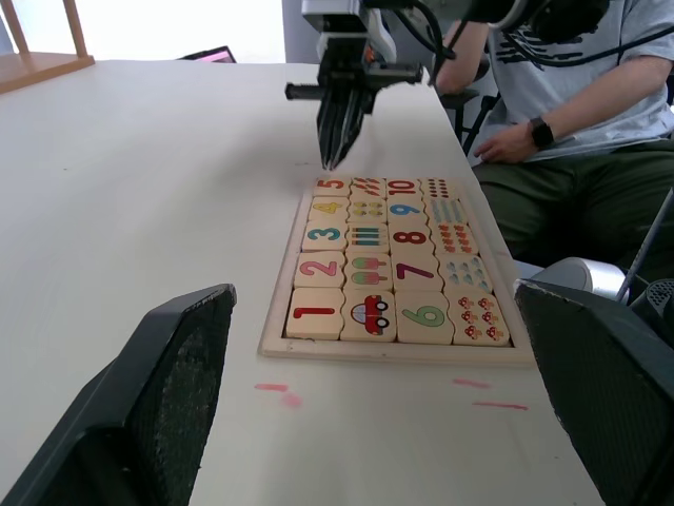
| the tile at pixel [369, 310] grip opening | 2.7 cm |
